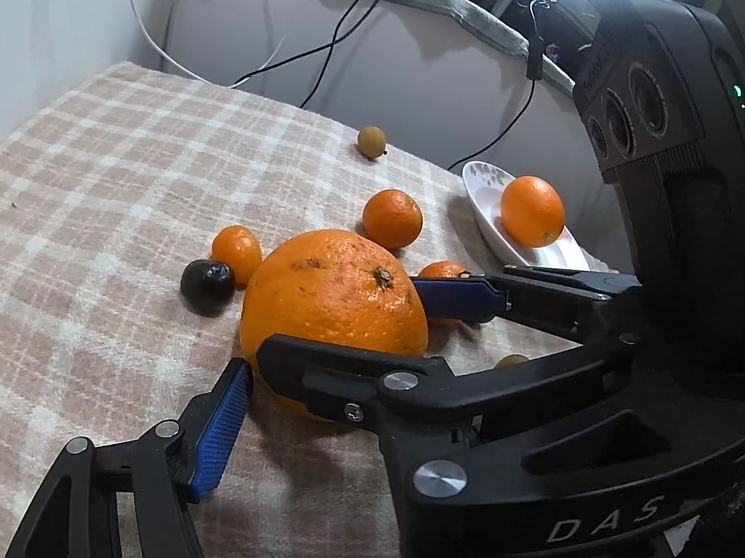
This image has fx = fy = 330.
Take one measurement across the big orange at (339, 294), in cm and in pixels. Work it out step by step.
Real size ≈ 6.0 cm
Edge pixels: (243, 304), (414, 288)
Apparent size = √((414 − 243)² + (304 − 288)²) = 172 px
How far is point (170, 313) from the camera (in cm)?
13.2
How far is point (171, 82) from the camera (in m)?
0.248
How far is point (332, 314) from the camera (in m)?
0.098
